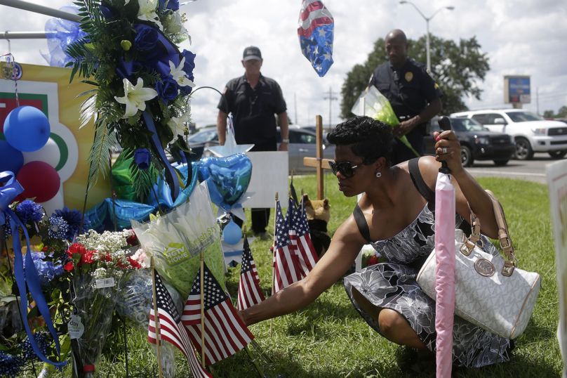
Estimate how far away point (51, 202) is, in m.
3.158
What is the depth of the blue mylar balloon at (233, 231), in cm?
350.2
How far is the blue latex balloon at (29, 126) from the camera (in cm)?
257.6
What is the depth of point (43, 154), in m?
3.018
